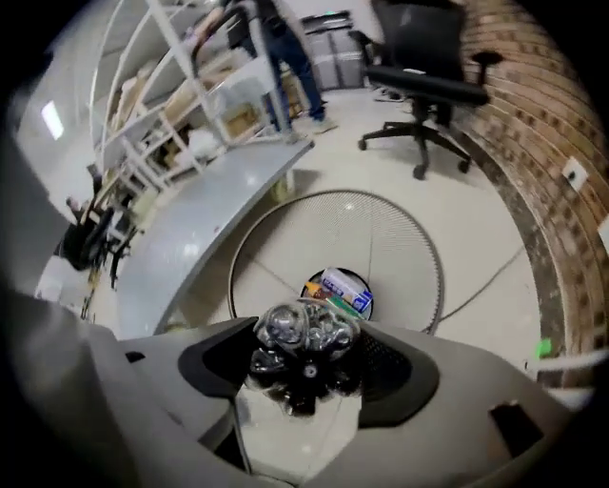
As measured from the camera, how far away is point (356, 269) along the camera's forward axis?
1.421 feet

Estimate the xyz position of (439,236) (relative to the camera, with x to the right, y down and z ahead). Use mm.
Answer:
(478, -31, 406)

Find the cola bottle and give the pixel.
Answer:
[303, 357]

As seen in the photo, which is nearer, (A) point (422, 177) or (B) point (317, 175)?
(A) point (422, 177)

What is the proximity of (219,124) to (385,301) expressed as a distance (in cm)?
141.4

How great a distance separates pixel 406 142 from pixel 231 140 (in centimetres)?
129.6

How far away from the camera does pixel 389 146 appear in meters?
0.77

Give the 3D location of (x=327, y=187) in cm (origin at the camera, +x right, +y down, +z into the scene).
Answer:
(11.0, -28.9, 68.0)

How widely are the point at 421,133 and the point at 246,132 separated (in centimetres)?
123.7

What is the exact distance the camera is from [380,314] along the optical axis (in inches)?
13.66

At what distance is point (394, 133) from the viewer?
60.9 centimetres

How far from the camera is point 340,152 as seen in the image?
84.8cm

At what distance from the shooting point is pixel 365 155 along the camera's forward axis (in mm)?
761

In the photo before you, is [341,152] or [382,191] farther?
[341,152]

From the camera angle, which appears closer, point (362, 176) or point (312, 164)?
point (362, 176)

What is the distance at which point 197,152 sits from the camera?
2.946 feet

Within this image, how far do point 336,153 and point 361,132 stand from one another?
1.416 feet

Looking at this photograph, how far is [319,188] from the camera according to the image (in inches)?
27.23
